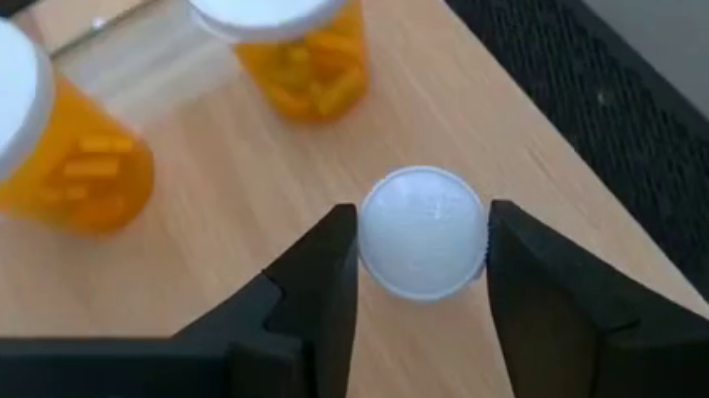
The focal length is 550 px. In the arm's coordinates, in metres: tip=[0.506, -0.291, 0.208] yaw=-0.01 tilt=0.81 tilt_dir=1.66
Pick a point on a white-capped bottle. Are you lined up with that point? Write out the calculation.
White-capped bottle: pixel (420, 230)
Where the gripper would land if lowered vertically: (419, 227)
Error right in the image ≈ 0.000 m
Error up in the image ≈ -0.001 m
Image right, in the arm's axes = (cos(yaw), sin(yaw)) = (cos(-0.01), sin(-0.01)) = (1.000, -0.010)
Image up, in the arm's axes = (-sin(yaw), cos(yaw)) = (0.010, 1.000)
Move = error right × image right + error up × image up = 0.000 × (1.000, -0.010) + (-0.001) × (0.010, 1.000) = (0.000, -0.001) m
Goal = tip + move = (0.506, -0.291) + (0.000, -0.001) = (0.506, -0.292) m
Length of the move = √(0.000² + (-0.001)²) = 0.001 m
Lined up (within 0.02 m)? 0.001 < 0.02, so yes
